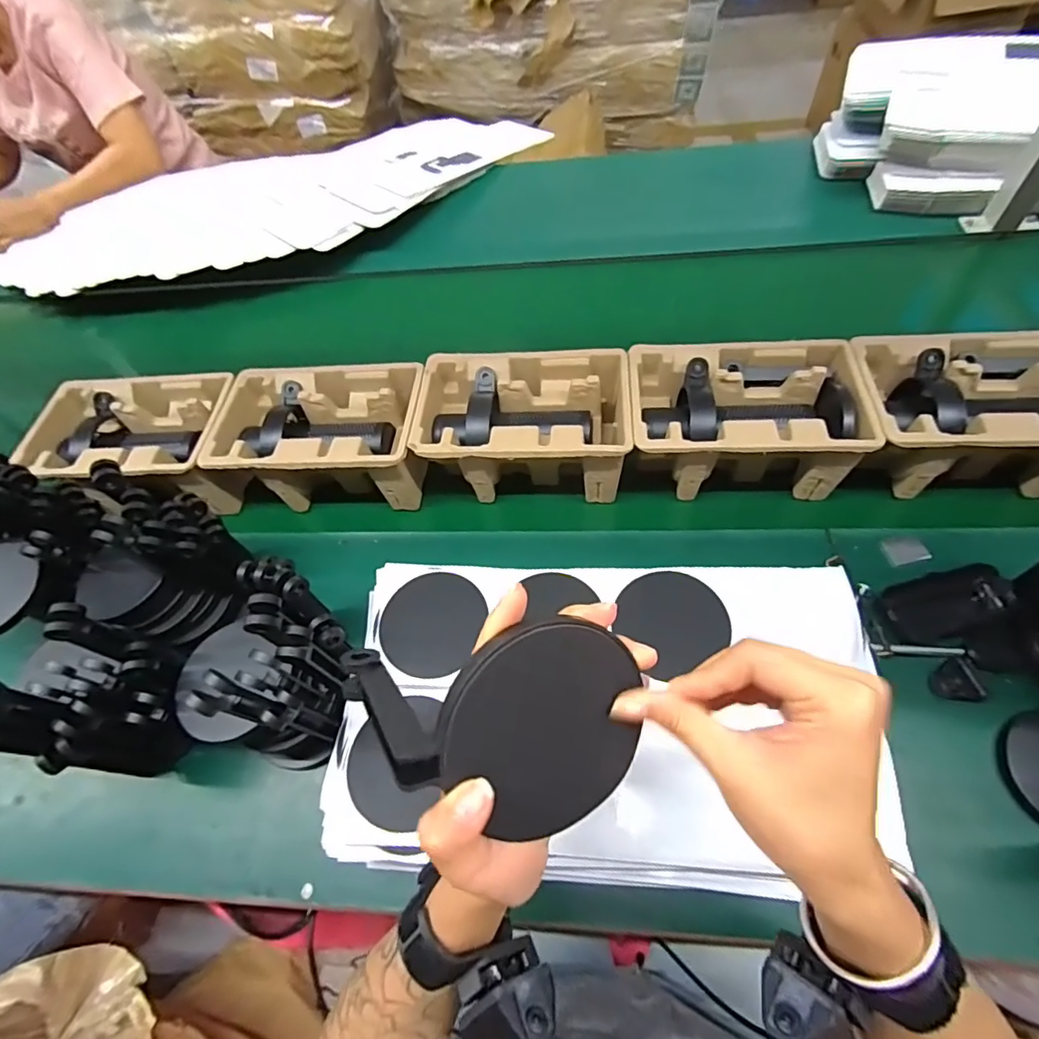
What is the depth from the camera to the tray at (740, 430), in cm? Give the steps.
Edge pixels: (632, 427), (879, 420)
Actual size across the view ≈ 26.7 cm
Size in pixels = √((879 - 632)² + (427 - 420)²) = 247 px
Focal length ≈ 530 px
Depth = focal length × actual size / size in pixels = 530 × 26.7 / 247 = 57.3 cm
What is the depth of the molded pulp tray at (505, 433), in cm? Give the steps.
Edge pixels: (411, 426), (632, 426)
Actual size across the view ≈ 24.8 cm
Size in pixels = 632 - 411 = 221 px
Depth = focal length × actual size / size in pixels = 530 × 24.8 / 221 = 59.5 cm
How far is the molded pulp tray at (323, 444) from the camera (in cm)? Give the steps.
Edge pixels: (197, 465), (426, 462)
Actual size across the view ≈ 26.7 cm
Size in pixels = √((426 - 197)² + (465 - 462)²) = 229 px
Depth = focal length × actual size / size in pixels = 530 × 26.7 / 229 = 61.8 cm
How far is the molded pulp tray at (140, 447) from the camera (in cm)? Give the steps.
Edge pixels: (11, 459), (232, 375)
Actual size across the view ≈ 28.5 cm
Size in pixels = √((232 - 11)² + (459 - 375)²) = 236 px
Depth = focal length × actual size / size in pixels = 530 × 28.5 / 236 = 64.0 cm
